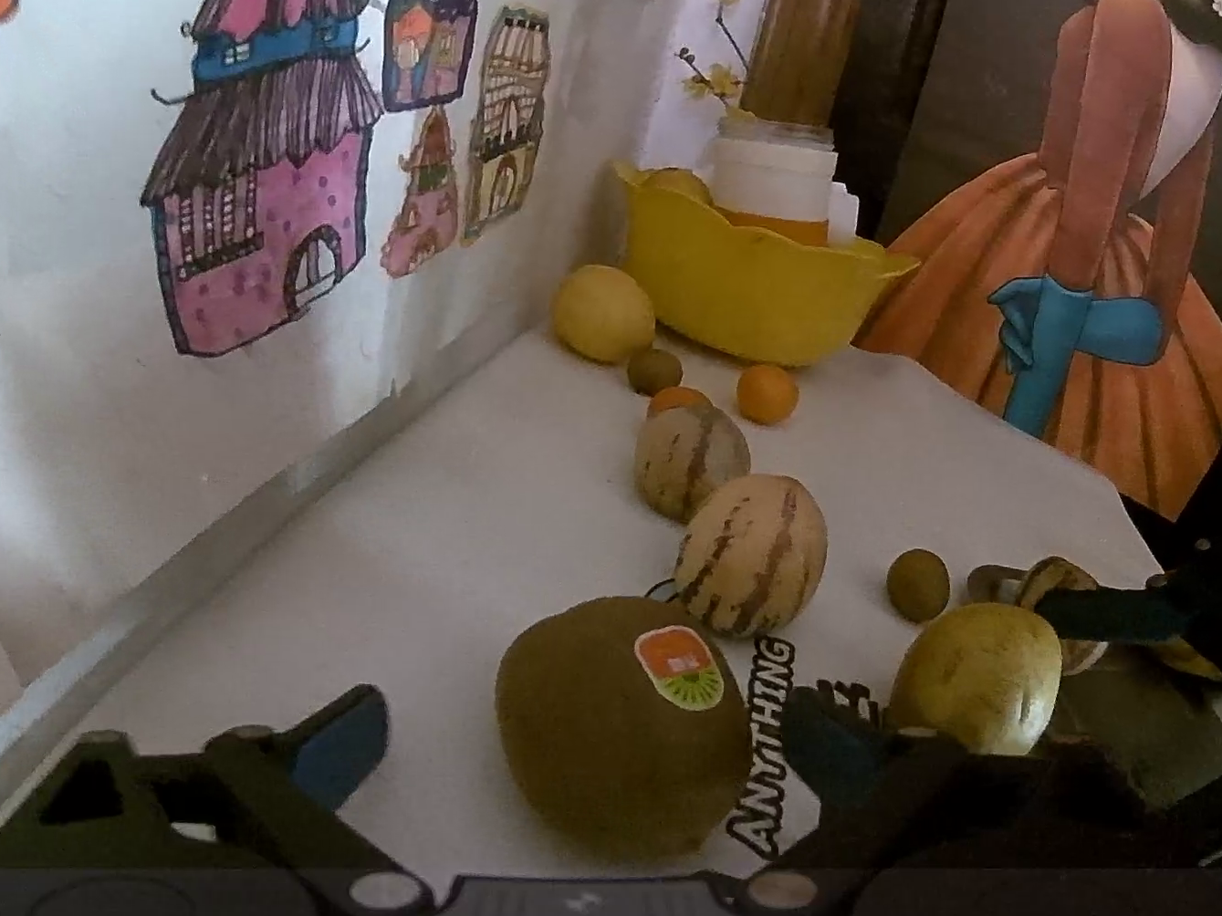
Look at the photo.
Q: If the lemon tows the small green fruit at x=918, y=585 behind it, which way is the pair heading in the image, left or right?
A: Left.
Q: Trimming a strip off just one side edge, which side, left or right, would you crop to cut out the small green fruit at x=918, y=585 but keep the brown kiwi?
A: Right.
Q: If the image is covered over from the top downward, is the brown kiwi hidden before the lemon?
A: No.
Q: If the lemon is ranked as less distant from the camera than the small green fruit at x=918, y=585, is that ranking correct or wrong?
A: Wrong.
